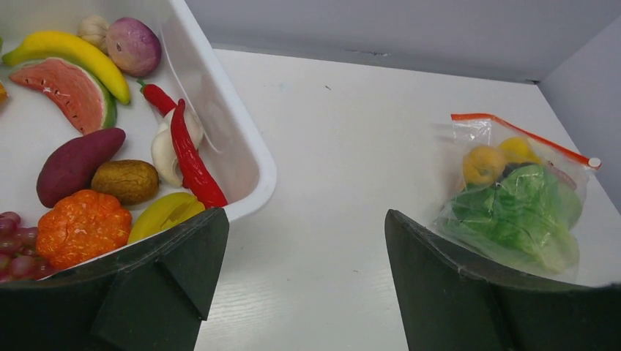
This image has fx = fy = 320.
Tell me how far into the scene the spot at (183, 117) sits, measured from the camera.
0.386 meters
How long would a straight line from the tub seen at (249, 146) to the spot at (281, 45) be?
0.364 meters
How far is the tub seen at (249, 146) from me, looking through this camera?
0.297 meters
